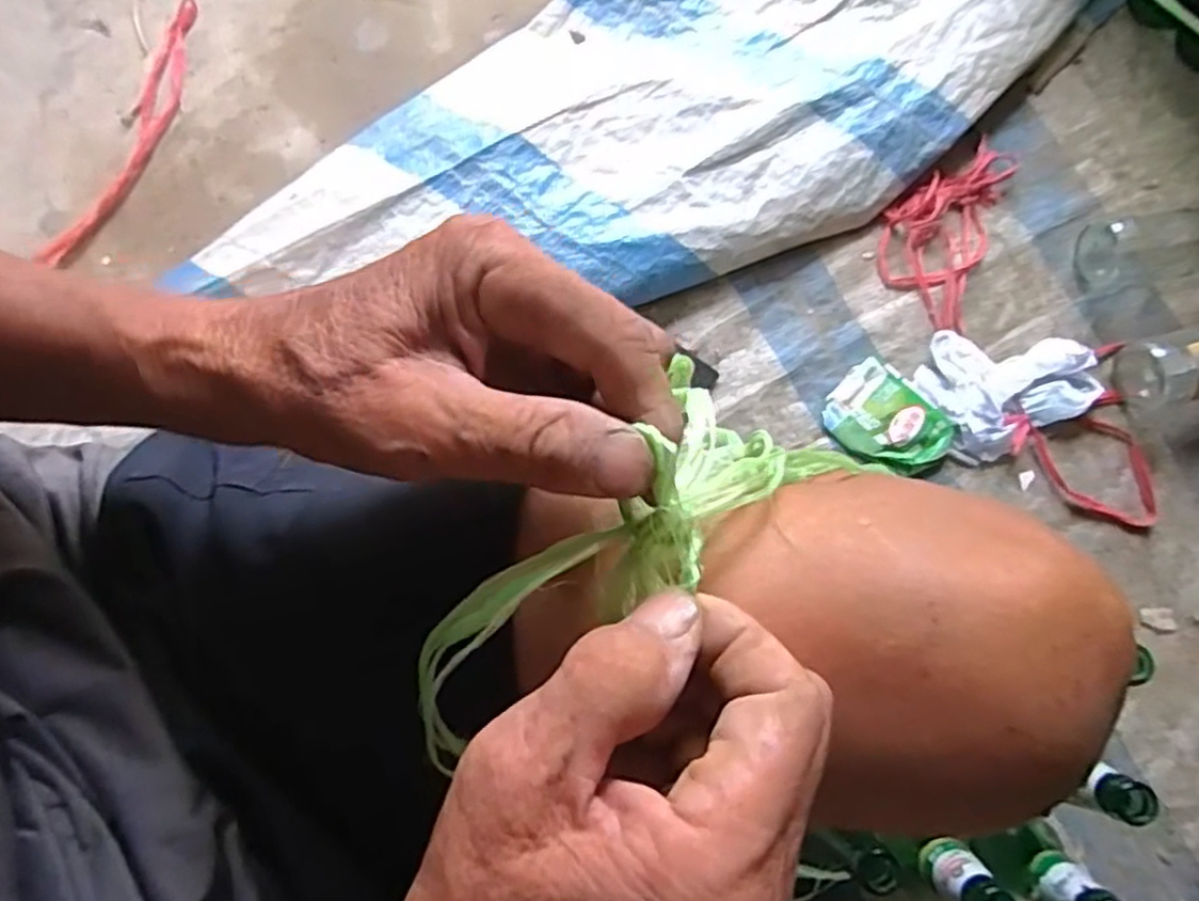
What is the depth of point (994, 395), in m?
0.770
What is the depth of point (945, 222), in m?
0.794
